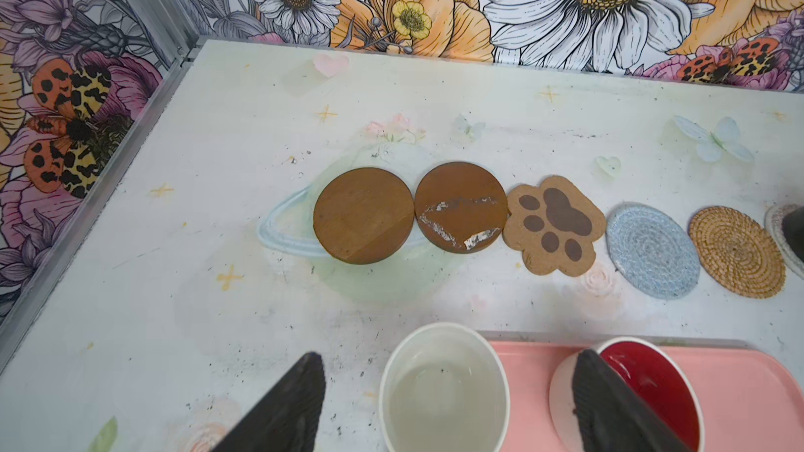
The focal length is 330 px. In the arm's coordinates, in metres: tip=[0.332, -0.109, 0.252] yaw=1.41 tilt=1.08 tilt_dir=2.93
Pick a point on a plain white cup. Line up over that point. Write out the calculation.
Plain white cup: at (442, 405)
Where the gripper would land: (421, 414)
Offset right in the picture ≈ 0.018 m
Offset up in the picture ≈ 0.005 m
Picture right, in the arm's axes = (cos(yaw), sin(yaw)) = (cos(1.41), sin(1.41)) = (0.160, 0.987)
Picture up, in the arm's axes = (-sin(yaw), cos(yaw)) = (-0.987, 0.160)
Move = offset right × picture right + offset up × picture up = 0.018 × (0.160, 0.987) + 0.005 × (-0.987, 0.160) = (-0.002, 0.019) m
Goal = tip + move = (0.332, -0.109) + (-0.002, 0.019) = (0.330, -0.090) m
Distance to move = √((-0.002)² + 0.019²) = 0.019 m
Lined up before moving (within 0.02 m)? 0.019 < 0.02, so yes
